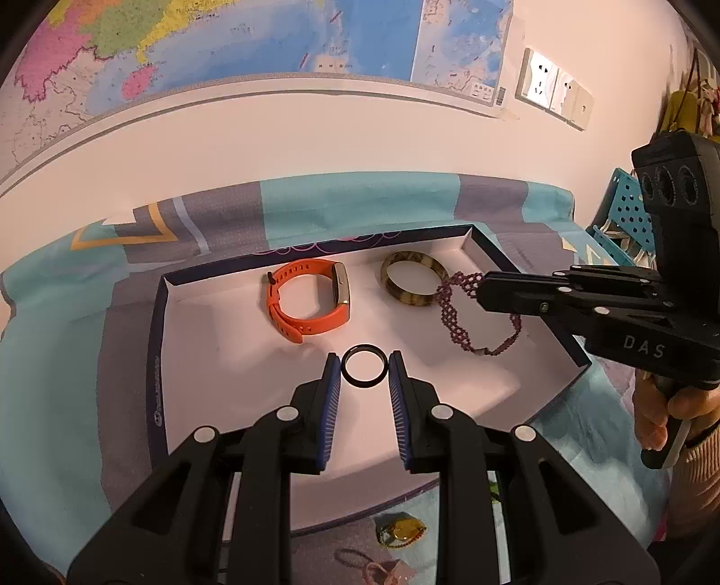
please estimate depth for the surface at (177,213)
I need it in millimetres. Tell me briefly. Estimated at 223 millimeters.
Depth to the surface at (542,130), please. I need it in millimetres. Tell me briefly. The depth is 333 millimeters.
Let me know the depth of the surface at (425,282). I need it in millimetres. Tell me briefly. I'd say 242 millimeters.
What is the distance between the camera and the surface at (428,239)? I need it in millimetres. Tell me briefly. 260 millimeters, roughly.
